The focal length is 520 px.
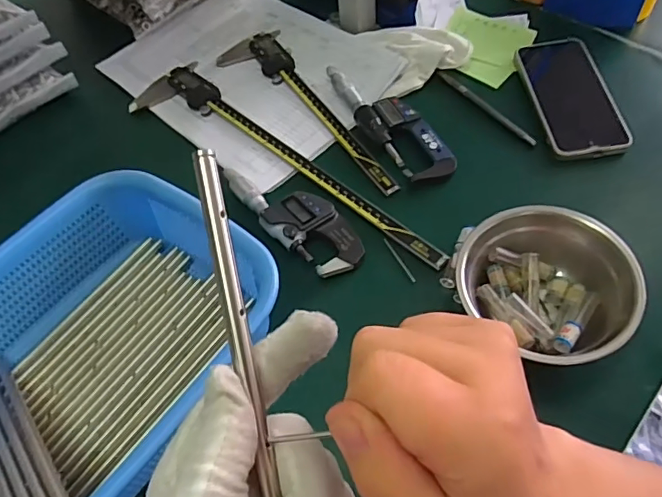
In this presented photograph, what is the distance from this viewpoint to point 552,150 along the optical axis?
19.13 inches

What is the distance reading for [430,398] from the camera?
0.490 feet

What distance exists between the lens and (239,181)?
1.630 feet

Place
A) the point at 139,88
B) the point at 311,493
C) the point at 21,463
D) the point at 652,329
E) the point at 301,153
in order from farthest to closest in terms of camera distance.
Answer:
the point at 139,88
the point at 301,153
the point at 652,329
the point at 21,463
the point at 311,493

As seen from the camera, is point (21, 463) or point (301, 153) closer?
point (21, 463)

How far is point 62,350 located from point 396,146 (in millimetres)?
339

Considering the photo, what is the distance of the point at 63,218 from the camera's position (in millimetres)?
433

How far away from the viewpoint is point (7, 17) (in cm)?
51.9

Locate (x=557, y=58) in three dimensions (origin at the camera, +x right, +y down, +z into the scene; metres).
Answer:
(0.231, -0.192, 0.532)

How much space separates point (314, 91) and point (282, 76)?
43 mm

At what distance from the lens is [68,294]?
0.458 metres

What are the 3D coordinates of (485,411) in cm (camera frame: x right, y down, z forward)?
(4.5, 4.8, 14.9)

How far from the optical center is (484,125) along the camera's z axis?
51.9 cm

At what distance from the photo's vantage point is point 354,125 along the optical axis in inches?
20.73

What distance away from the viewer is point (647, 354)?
0.382 metres

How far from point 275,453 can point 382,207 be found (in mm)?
319

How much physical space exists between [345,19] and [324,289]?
12.68 inches

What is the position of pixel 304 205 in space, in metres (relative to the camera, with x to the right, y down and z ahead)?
(-0.022, -0.038, 0.466)

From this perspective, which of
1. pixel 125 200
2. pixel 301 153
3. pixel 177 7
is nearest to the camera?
pixel 125 200

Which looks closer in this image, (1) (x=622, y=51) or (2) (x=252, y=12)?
(1) (x=622, y=51)

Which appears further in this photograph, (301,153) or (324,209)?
(301,153)

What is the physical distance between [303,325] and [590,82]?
464 mm

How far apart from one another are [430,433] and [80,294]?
0.401m
